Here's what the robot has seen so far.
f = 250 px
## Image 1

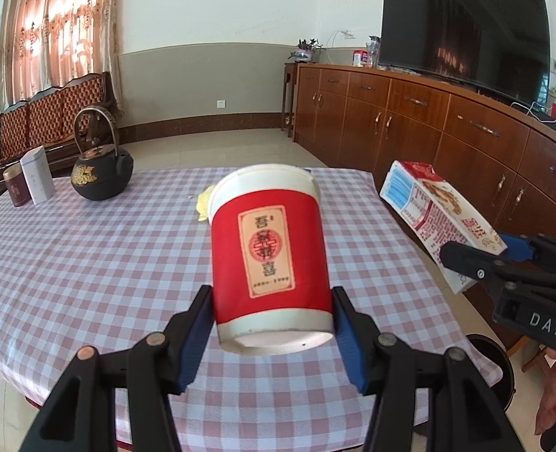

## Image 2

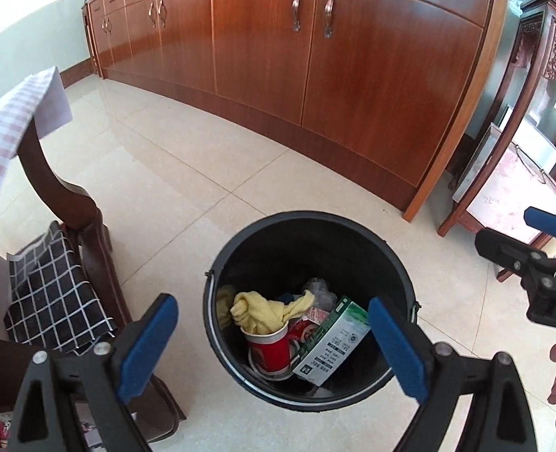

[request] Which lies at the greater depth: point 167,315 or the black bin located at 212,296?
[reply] black bin located at 212,296
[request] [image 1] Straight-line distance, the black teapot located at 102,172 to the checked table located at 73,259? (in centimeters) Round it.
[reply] 18
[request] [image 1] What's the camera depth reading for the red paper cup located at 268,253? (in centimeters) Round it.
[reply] 10
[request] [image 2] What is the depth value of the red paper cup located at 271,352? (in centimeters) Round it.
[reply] 31
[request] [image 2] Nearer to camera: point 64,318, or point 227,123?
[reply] point 64,318
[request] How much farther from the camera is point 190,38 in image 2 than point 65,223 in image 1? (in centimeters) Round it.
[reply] 35
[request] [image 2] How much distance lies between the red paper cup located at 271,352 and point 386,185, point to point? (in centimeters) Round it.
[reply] 55
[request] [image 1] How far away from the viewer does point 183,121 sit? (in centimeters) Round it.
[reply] 232
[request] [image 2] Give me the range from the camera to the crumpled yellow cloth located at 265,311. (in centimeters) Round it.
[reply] 32
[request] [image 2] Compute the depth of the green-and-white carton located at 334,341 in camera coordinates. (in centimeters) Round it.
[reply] 31
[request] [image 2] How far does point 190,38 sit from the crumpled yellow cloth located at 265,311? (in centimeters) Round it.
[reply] 96
